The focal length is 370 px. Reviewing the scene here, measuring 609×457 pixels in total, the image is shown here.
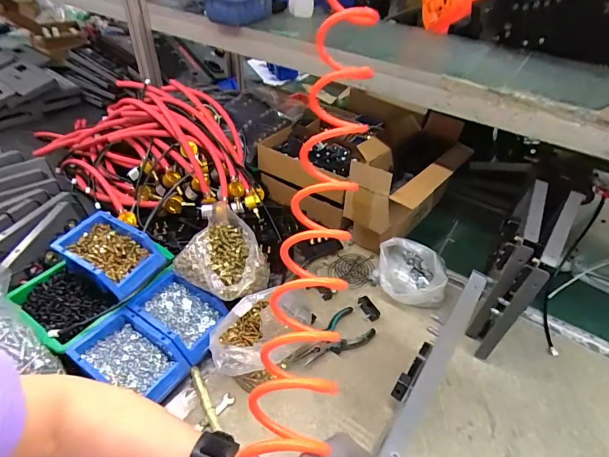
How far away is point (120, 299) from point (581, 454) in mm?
768

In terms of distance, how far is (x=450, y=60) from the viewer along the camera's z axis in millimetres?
714

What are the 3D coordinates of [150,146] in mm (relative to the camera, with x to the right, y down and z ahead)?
(-364, -195, 868)

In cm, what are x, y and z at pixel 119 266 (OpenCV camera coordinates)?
(-32.7, 6.6, 64.7)

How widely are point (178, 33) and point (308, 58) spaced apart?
351 mm

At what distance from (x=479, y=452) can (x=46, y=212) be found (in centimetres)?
94.4

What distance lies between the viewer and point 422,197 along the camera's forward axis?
72.7 centimetres

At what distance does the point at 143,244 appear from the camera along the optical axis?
66.8 centimetres

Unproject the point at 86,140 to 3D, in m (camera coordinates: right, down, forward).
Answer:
(-0.554, -0.223, 0.932)

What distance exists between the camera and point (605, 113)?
0.522 m

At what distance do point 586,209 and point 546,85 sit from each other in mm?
300

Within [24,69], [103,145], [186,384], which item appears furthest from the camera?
[24,69]

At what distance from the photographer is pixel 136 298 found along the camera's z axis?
0.650 meters

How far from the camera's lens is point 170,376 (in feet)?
1.941

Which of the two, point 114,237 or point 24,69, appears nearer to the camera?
point 114,237

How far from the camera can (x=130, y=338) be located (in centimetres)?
61.8

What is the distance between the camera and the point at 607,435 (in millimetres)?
584

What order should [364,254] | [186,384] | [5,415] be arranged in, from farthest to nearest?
[364,254], [186,384], [5,415]

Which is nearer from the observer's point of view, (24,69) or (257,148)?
(257,148)

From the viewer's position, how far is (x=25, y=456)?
296 mm

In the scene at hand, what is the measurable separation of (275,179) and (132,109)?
1.260ft

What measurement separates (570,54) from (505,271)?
0.509 m

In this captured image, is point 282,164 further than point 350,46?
Yes
